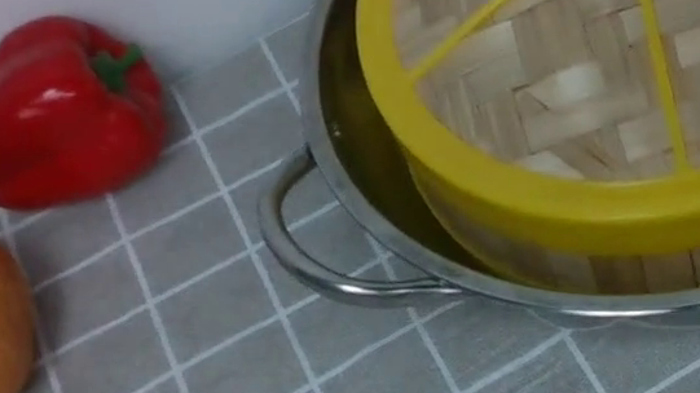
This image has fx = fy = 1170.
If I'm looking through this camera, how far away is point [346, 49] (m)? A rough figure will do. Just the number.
0.49
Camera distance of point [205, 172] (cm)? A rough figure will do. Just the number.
56
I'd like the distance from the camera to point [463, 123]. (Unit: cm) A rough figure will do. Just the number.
41
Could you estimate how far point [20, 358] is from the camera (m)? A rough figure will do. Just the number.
0.49
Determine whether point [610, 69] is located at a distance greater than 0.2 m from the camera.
yes
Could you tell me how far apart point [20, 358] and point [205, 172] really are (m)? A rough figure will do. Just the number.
0.12
